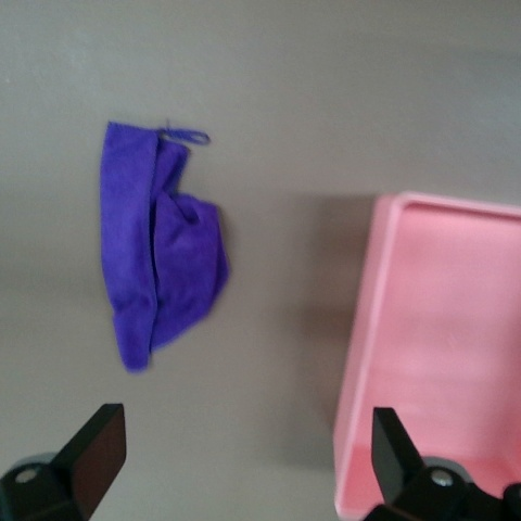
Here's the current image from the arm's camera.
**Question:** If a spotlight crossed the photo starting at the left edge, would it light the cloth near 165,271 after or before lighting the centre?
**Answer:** Before

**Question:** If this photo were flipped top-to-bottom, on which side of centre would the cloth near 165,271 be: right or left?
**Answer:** Left

